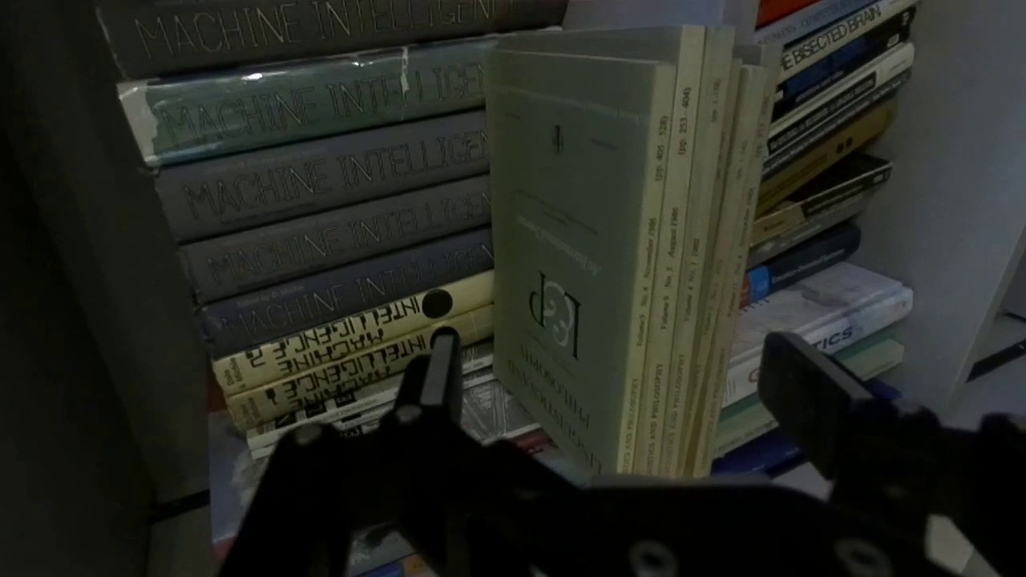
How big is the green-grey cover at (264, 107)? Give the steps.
Real span ≈ 19.3 cm
Edges: (130, 125), (483, 80)
Span in the image = sqrt((483 - 130)^2 + (125 - 80)^2) = 356 px
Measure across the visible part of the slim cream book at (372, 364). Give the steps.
Real span ≈ 19.3 cm
Edges: (231, 415), (492, 322)
Span in the image = sqrt((492 - 231)^2 + (415 - 322)^2) = 277 px
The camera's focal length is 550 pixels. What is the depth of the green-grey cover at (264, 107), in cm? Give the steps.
Depth = focal length * real span / span in the image = 550 * 19.3 / 356 = 29.8 cm
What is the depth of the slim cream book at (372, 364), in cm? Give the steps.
Depth = focal length * real span / span in the image = 550 * 19.3 / 277 = 38.3 cm
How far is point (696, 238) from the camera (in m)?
0.239
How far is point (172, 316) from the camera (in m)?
0.480
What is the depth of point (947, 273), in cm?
53.6
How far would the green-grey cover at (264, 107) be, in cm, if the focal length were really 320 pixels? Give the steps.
Depth = focal length * real span / span in the image = 320 * 19.3 / 356 = 17.3 cm
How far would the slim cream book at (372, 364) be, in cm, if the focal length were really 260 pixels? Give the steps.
Depth = focal length * real span / span in the image = 260 * 19.3 / 277 = 18.1 cm
